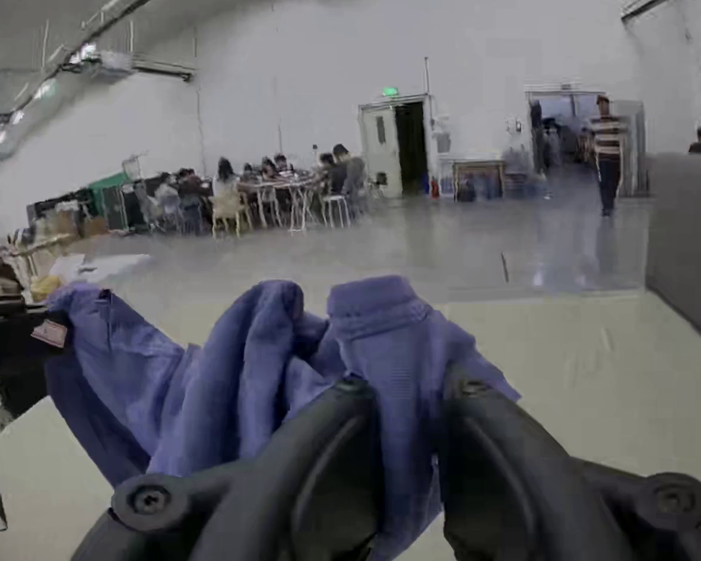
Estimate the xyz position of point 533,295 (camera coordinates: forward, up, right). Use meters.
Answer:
(2.147, -0.142, 1.280)

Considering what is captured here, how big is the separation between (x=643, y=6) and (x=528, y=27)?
257.0 centimetres

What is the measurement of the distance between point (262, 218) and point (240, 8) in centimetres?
570.4

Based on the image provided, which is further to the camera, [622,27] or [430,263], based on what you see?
[622,27]

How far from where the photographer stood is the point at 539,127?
19.025 feet

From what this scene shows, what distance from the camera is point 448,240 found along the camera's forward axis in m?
3.831

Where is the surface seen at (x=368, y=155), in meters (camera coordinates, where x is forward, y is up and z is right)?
(6.895, 2.656, 0.338)

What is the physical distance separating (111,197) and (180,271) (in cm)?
509.6

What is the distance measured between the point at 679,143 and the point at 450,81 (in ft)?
17.828

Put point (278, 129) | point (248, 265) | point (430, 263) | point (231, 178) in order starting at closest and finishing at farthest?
point (430, 263) → point (248, 265) → point (231, 178) → point (278, 129)

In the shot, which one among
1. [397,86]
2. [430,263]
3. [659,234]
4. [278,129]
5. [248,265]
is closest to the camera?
[659,234]

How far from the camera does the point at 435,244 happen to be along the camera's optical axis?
12.232 ft

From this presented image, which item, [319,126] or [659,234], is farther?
[319,126]

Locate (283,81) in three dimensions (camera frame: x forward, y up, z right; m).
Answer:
(6.746, 4.437, -1.695)

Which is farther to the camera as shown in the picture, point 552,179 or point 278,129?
point 278,129

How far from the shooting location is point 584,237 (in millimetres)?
3166

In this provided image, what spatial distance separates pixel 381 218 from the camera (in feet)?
17.991

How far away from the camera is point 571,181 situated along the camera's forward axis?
5.893 m

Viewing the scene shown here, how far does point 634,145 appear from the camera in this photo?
416.8cm

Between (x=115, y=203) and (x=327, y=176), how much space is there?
5.581 m

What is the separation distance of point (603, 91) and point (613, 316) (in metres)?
6.954

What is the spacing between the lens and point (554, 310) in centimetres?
99.4

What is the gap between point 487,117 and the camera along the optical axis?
580.8cm
